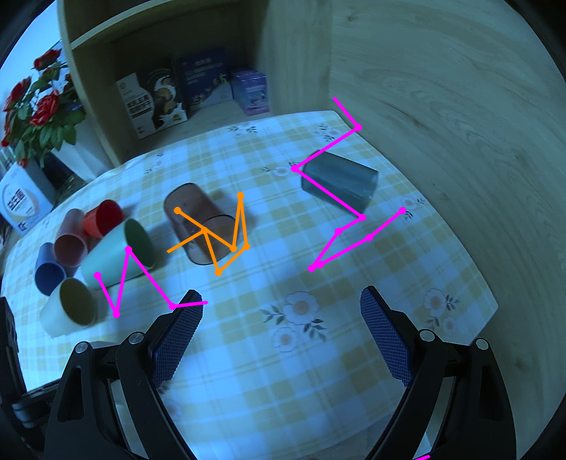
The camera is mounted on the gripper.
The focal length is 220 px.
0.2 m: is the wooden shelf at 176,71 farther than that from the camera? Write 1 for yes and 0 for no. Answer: 1
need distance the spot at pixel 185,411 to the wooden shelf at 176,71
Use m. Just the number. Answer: 0.772
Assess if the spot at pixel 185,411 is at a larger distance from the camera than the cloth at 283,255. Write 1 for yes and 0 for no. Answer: 0
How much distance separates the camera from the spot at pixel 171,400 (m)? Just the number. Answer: 0.167
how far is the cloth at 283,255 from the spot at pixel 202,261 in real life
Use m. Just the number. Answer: 0.099
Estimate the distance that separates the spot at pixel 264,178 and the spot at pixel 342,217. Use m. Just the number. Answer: 0.143
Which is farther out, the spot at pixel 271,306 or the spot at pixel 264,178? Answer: spot at pixel 264,178
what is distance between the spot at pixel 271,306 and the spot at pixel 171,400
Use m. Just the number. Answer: 0.163
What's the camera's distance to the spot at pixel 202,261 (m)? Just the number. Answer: 0.255
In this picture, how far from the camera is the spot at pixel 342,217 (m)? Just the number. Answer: 0.296
